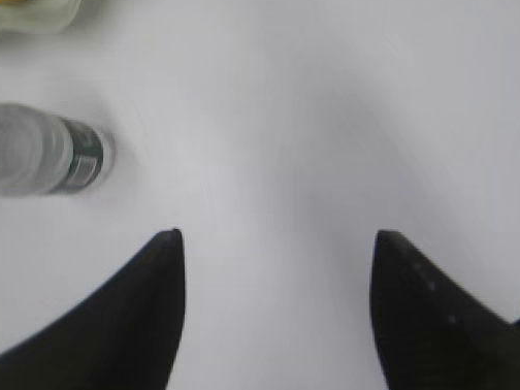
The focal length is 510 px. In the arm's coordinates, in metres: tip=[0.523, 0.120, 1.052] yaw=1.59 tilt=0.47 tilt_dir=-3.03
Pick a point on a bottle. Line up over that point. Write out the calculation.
Bottle: pixel (1, 149)
Going straight down, the gripper lands at: (287, 210)
Gap right in the image ≈ -0.154 m
Gap up in the image ≈ 0.039 m
Image right, in the arm's axes = (cos(yaw), sin(yaw)) = (cos(1.59), sin(1.59)) = (-0.019, 1.000)
Image up, in the arm's axes = (-sin(yaw), cos(yaw)) = (-1.000, -0.019)
Move = gap right * image right + gap up * image up = -0.154 * (-0.019, 1.000) + 0.039 * (-1.000, -0.019) = (-0.036, -0.155) m
New position = tip + move = (0.523, 0.120) + (-0.036, -0.155) = (0.487, -0.035) m
Distance to move = sqrt((-0.036)^2 + (-0.155)^2) = 0.159 m
Already lined up (within 0.02 m)? 0.159 >= 0.02, so no
